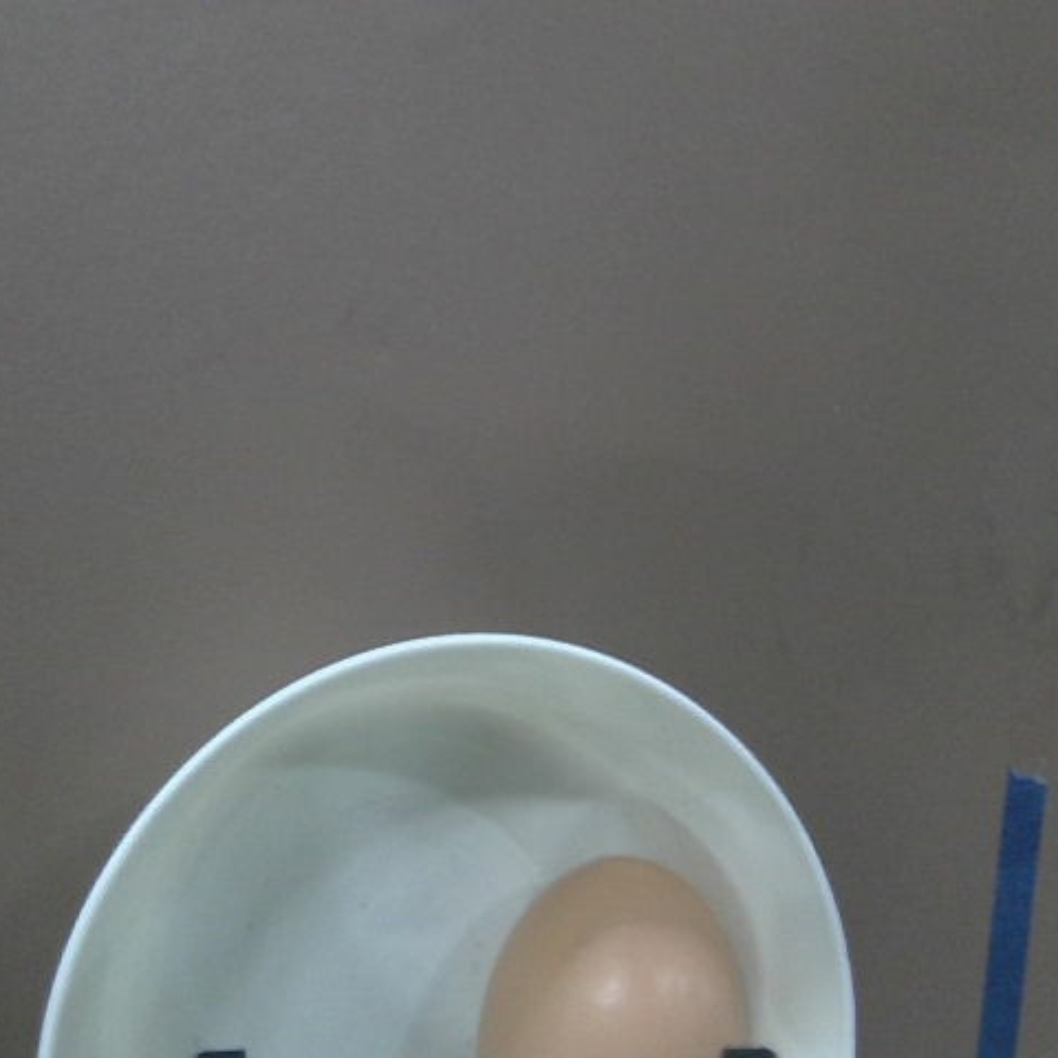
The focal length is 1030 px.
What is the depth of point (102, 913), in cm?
13.8
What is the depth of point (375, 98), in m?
0.203
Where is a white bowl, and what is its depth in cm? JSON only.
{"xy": [314, 898], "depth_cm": 18.4}
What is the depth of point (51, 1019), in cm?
13.0
